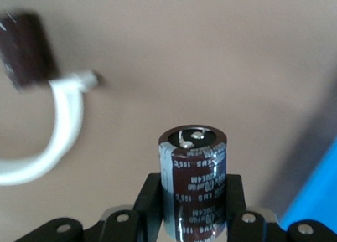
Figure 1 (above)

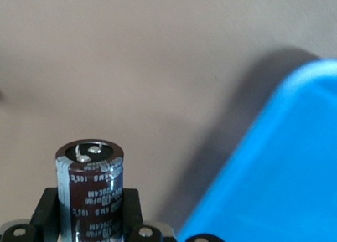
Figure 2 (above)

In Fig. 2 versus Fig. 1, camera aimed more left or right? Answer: right
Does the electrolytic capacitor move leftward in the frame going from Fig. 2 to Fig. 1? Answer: no
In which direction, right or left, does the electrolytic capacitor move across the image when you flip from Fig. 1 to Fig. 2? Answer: left
